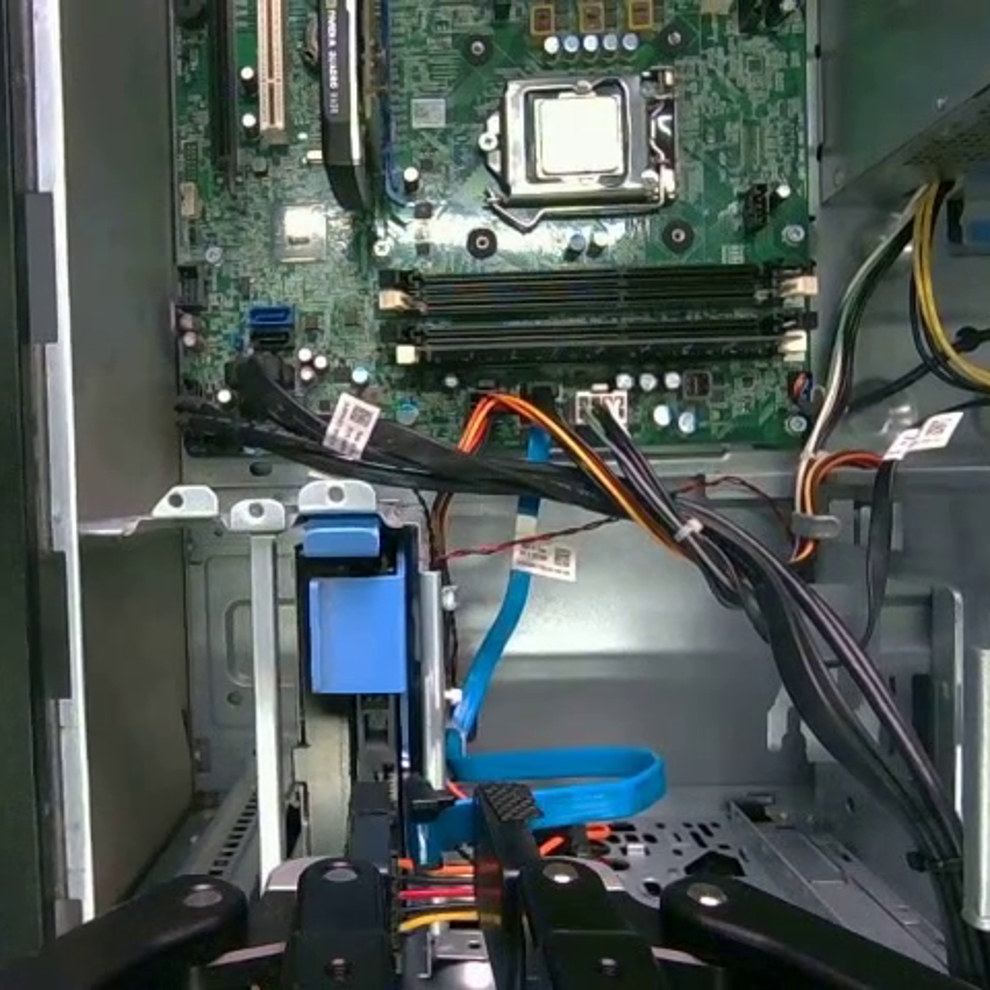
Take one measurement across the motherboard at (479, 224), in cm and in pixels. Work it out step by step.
True span: about 24.7 cm
Endpoints: (176, 224), (811, 224)
Apparent span = 811 - 176 = 635 px
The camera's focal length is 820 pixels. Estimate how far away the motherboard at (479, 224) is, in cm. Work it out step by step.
Distance = focal length * true span / apparent span = 820 * 24.7 / 635 = 31.9 cm
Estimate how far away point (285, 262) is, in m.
0.32
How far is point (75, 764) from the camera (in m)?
0.18
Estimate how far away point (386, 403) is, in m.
0.32
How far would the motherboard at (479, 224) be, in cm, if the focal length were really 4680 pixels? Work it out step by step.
Distance = focal length * true span / apparent span = 4680 * 24.7 / 635 = 182.0 cm
